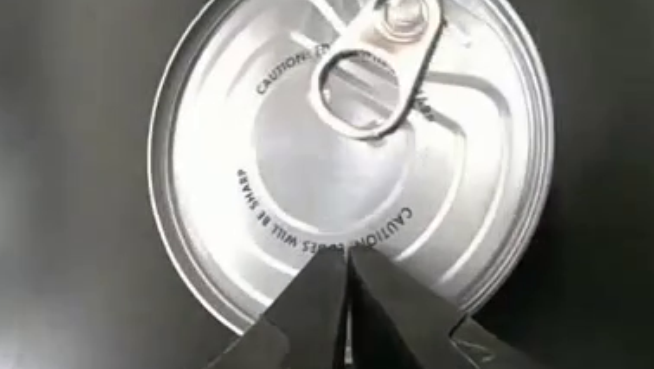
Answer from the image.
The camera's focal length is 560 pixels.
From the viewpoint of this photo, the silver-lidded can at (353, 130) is 12.4cm away.
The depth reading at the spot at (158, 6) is 16.6cm.
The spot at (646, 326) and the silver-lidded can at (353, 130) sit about 7.2cm from each other.
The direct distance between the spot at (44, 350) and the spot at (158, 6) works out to 11.3cm.
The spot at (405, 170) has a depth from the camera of 12.3cm.
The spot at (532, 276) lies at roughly 12.5cm from the camera.
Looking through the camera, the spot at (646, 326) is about 11.7cm away.
